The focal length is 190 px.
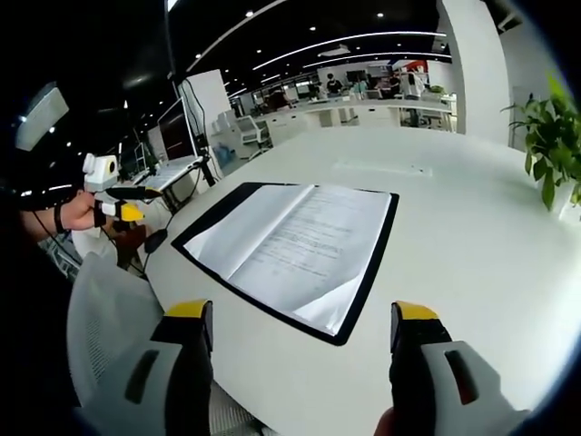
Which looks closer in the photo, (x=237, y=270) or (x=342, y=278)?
(x=342, y=278)

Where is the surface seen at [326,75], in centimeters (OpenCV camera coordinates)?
(83.1, -431.8, 442.9)

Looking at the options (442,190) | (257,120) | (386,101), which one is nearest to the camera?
(442,190)

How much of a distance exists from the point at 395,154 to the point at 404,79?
14.067 feet

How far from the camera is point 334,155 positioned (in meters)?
0.632

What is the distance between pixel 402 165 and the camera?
1.533 feet

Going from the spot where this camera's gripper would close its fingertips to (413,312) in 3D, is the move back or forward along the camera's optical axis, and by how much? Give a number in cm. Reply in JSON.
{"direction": "back", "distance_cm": 5.1}

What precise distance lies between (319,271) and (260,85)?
6080 mm

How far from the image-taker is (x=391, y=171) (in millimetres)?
454

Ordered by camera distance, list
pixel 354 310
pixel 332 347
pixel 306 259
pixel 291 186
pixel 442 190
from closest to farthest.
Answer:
pixel 332 347
pixel 354 310
pixel 306 259
pixel 442 190
pixel 291 186

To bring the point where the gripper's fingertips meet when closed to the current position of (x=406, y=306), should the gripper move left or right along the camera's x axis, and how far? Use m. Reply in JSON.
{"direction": "right", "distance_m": 0.052}

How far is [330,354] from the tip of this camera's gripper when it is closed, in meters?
0.098

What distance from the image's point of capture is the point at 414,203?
1.086 ft

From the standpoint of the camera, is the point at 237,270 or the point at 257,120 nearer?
the point at 237,270

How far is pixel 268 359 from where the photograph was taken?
0.583 feet

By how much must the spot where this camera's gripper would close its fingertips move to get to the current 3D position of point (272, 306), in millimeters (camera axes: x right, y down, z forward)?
(-37, 48, 104)

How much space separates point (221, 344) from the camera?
20.0 cm

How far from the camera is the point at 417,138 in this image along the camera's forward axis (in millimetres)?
640

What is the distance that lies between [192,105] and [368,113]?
3747 mm

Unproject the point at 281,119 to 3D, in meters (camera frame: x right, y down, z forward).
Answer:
(-0.253, -1.587, 2.668)

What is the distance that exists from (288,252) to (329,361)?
17.7cm

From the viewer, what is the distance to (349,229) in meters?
0.310

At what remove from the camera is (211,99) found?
3566mm

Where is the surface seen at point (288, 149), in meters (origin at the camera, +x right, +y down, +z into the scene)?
(-0.046, -0.334, 0.840)

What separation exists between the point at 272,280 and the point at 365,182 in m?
0.319

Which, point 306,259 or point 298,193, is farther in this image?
point 298,193

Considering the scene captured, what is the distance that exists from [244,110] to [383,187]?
5.529 m
